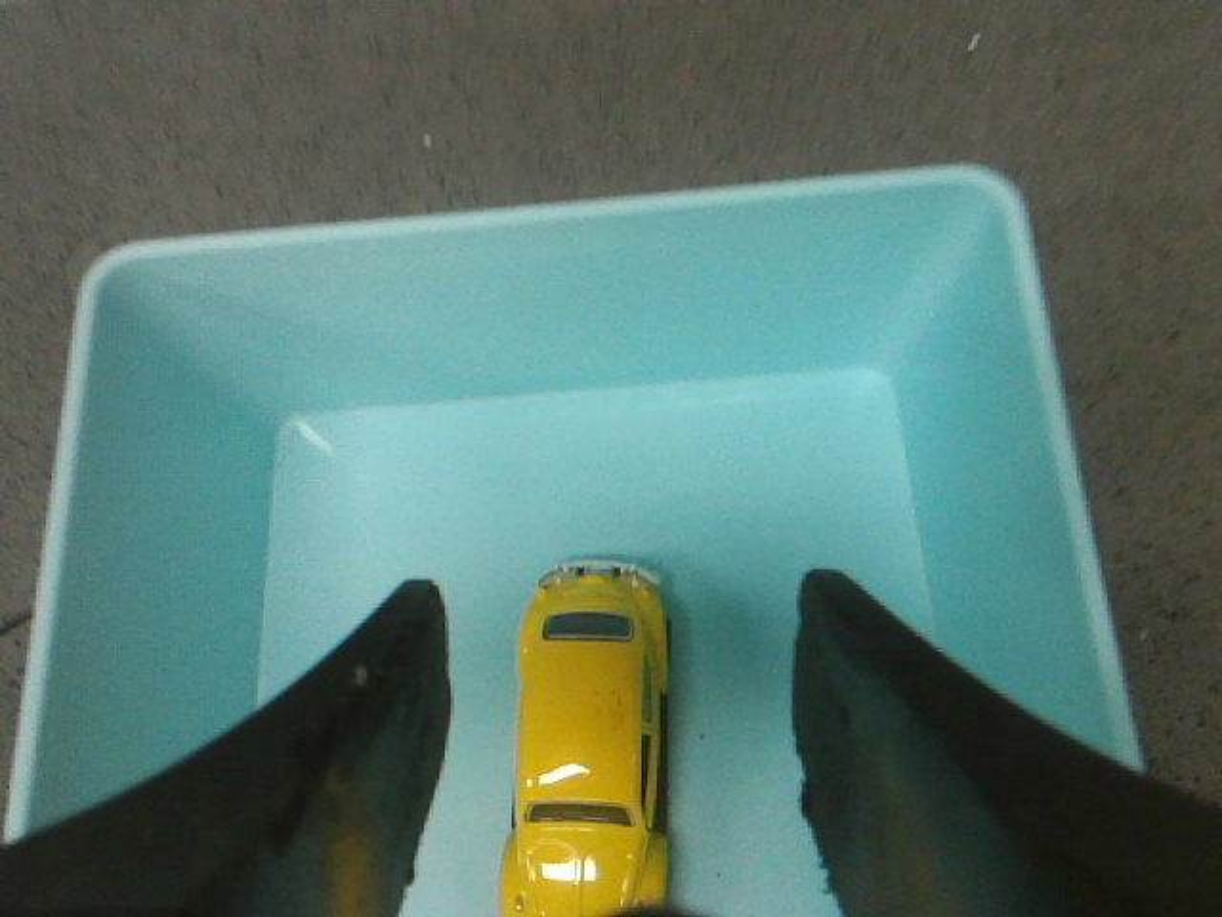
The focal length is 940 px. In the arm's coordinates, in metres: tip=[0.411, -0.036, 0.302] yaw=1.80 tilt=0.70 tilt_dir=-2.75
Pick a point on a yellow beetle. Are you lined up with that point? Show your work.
Yellow beetle: pixel (587, 755)
Spot straight below the gripper: (659, 719)
Offset right in the image ≈ -0.019 m
Offset up in the image ≈ -0.009 m
Image right, in the arm's axes = (cos(yaw), sin(yaw)) = (cos(1.80), sin(1.80)) = (-0.227, 0.974)
Image up, in the arm's axes = (-sin(yaw), cos(yaw)) = (-0.974, -0.227)
Move = offset right * image right + offset up * image up = -0.019 * (-0.227, 0.974) + (-0.009) * (-0.974, -0.227) = (0.013, -0.016) m
Target = tip + move = (0.411, -0.036) + (0.013, -0.016) = (0.424, -0.052) m
Length of the move = sqrt(0.013^2 + (-0.016)^2) = 0.021 m
Lined up (within 0.02 m)? 0.021 >= 0.02, so no
